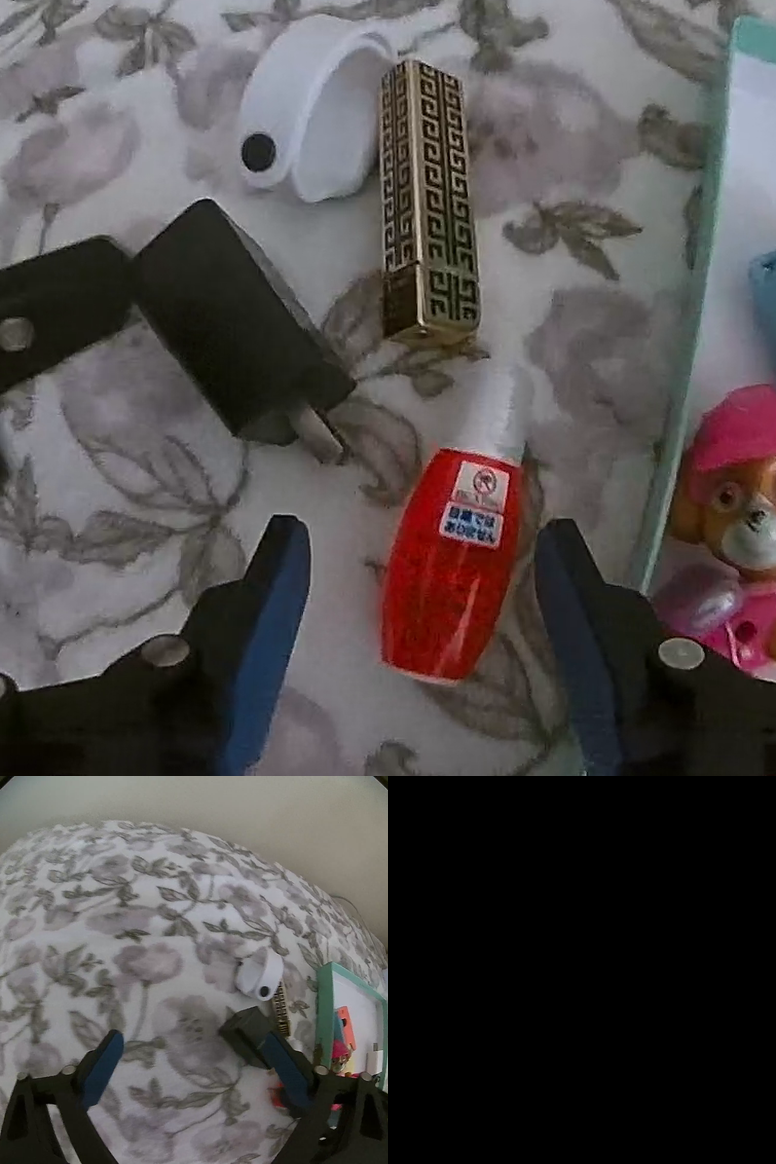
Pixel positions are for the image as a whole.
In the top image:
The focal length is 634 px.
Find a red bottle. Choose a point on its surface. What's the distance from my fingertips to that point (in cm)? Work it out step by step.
Where the fingertips would meet: at (421, 539), depth ≈ 12.9 cm
Red bottle: at (455, 568), depth ≈ 13.3 cm
Forward = object depth − fingertip depth = 13.3 − 12.9 = 0.4 cm
Right of the fingertips ≈ 0.7 cm
Down from the fingertips ≈ 0.8 cm
Total distance = √(forward² + right² + down²) = √(0.4² + 0.7² + 0.8²) = 1.1 cm
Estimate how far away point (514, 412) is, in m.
0.148
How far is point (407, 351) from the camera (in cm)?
16.7
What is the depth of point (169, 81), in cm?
20.3
